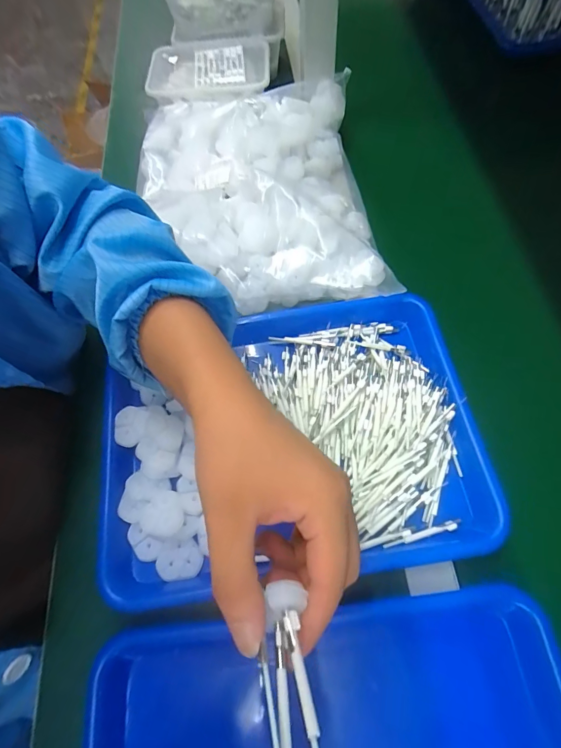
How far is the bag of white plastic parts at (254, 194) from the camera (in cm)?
45.8
